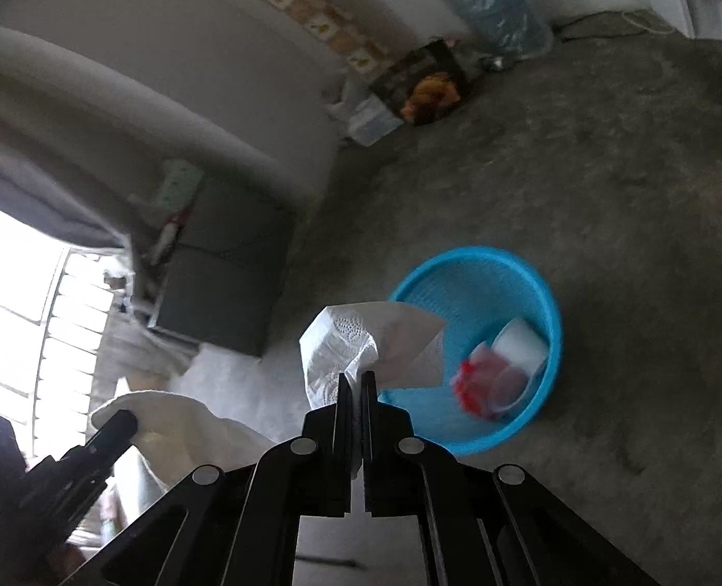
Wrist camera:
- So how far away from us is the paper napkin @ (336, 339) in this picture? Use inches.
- I'd estimate 5.6in.
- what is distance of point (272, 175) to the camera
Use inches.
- Somewhere near 42.4in.
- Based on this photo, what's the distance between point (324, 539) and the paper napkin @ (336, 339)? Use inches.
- It's about 27.8in.
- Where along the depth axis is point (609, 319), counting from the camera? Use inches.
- It's about 16.0in away.
